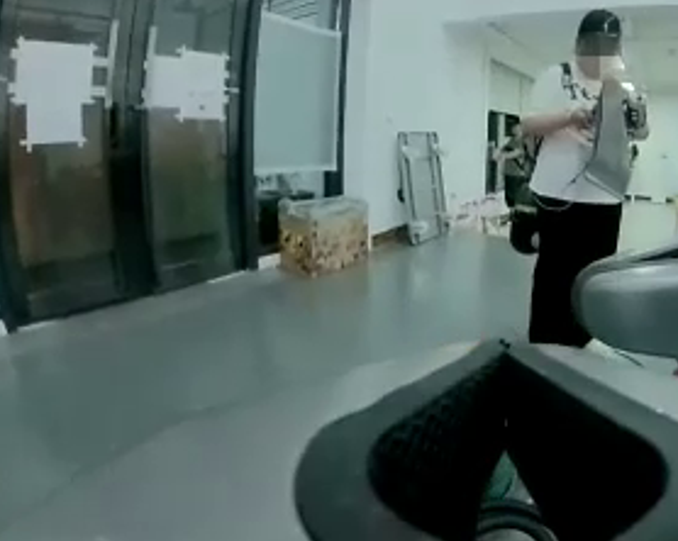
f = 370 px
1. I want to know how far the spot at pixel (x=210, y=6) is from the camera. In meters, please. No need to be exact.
Maybe 2.31m.
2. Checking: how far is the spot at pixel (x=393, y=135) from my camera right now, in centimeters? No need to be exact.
It's about 344cm away.
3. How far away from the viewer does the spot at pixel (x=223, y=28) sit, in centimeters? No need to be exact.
Looks like 243cm.
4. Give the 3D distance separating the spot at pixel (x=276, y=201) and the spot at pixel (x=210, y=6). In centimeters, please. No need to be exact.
Estimated: 158cm.
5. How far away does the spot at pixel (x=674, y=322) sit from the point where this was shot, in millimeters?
Somewhere near 78mm.
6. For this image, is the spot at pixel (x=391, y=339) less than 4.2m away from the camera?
yes
